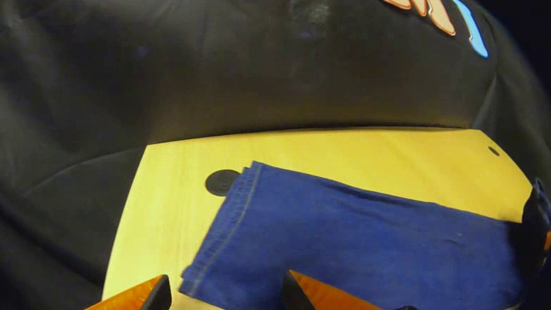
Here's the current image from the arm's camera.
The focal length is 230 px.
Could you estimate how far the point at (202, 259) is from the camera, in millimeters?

190 mm

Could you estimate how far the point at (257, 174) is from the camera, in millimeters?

308 mm

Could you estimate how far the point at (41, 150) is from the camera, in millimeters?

229 mm

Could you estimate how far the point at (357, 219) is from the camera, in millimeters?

247 mm

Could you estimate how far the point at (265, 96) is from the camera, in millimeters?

354 mm

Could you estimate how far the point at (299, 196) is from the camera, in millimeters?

274 mm

